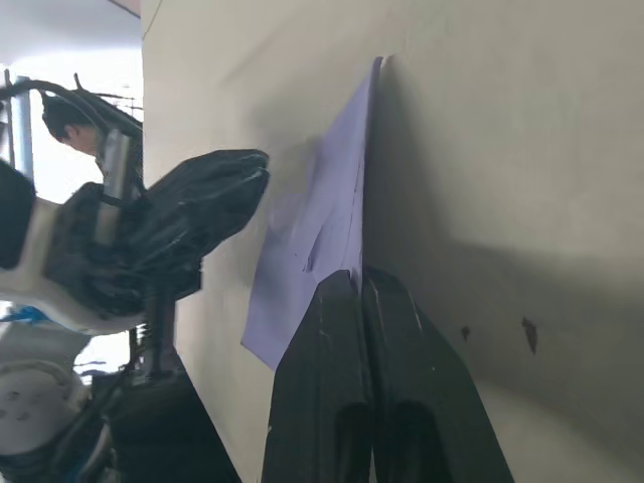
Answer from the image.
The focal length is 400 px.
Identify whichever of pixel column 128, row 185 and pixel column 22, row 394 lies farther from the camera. pixel column 22, row 394
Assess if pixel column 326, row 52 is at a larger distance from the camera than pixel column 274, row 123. no
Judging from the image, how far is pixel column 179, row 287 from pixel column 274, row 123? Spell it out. eighty-six millimetres
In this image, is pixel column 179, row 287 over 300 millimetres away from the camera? no
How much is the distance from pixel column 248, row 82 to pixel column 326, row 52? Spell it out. eighty millimetres
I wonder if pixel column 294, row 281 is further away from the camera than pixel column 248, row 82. no
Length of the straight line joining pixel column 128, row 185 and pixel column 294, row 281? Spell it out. eighty-five millimetres
